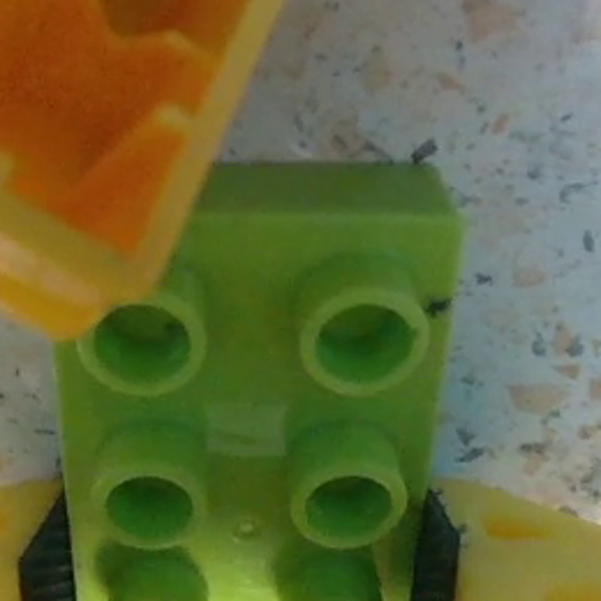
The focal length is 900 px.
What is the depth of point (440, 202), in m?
0.068
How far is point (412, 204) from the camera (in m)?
0.068
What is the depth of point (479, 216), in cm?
7.6
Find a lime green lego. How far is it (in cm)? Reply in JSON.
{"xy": [246, 412], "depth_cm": 7.4}
